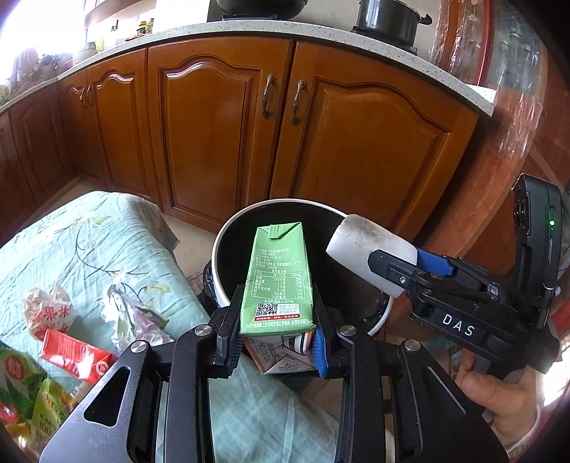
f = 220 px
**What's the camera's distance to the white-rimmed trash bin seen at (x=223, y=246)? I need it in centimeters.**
22.6 cm

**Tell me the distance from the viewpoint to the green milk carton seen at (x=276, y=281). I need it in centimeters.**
10.8 cm

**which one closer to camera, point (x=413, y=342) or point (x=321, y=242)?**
point (x=413, y=342)

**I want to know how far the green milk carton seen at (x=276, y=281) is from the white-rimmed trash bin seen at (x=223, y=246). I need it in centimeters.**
13.0 cm

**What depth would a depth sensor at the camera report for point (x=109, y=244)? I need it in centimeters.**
22.0 cm

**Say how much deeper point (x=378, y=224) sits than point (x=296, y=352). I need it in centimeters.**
47.4 cm

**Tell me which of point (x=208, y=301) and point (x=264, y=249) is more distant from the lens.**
point (x=208, y=301)

